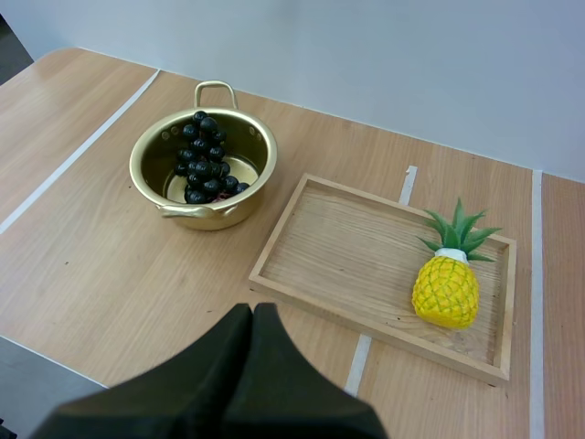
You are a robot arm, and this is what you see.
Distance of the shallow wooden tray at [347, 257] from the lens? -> 40.5 cm
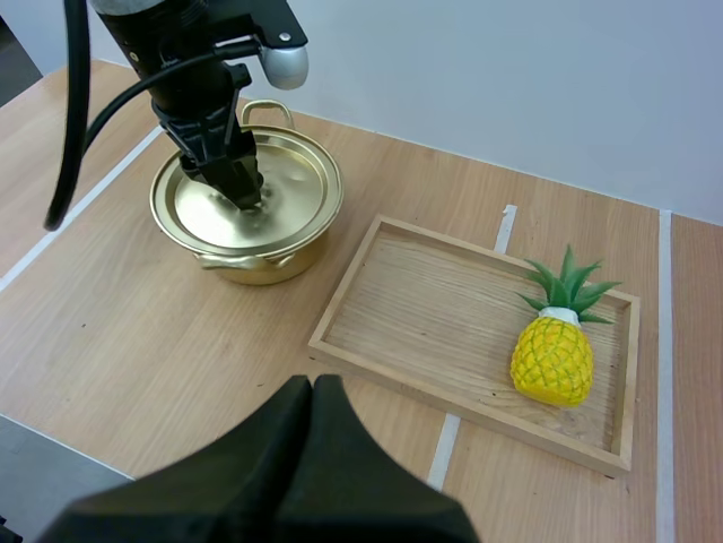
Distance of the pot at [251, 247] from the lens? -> 36.5 cm
